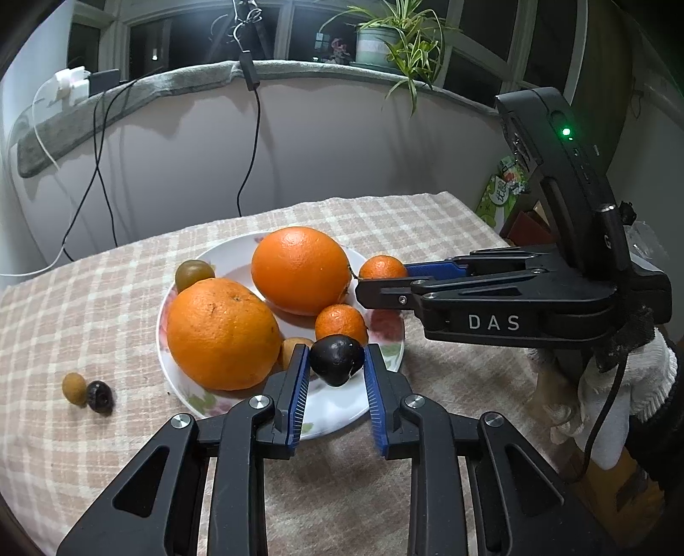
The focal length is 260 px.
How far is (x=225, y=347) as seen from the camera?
0.119 m

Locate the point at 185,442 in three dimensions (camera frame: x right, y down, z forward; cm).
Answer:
(-4.2, 4.4, 5.5)

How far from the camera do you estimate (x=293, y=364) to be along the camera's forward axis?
102mm

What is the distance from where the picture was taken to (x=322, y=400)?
0.494 ft

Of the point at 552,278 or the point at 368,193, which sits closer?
the point at 552,278

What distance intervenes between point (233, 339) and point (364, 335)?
8.2 centimetres

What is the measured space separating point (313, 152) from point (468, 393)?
44.4 cm

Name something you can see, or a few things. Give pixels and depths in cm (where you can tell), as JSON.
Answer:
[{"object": "dark plum", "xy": [337, 359], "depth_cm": 11.4}, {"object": "plate", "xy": [387, 349]}]

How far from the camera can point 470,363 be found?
197 millimetres

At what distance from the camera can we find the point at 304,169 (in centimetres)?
45.6

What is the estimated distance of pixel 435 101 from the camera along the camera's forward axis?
431mm

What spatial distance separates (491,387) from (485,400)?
1.4 centimetres

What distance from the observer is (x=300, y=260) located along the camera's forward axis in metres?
0.171

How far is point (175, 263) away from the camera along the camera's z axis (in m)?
0.237

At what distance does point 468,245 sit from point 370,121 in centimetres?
30.0

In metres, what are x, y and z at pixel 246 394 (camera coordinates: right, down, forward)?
(-0.056, 0.069, 0.147)

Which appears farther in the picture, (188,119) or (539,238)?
(539,238)

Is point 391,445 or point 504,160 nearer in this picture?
point 391,445
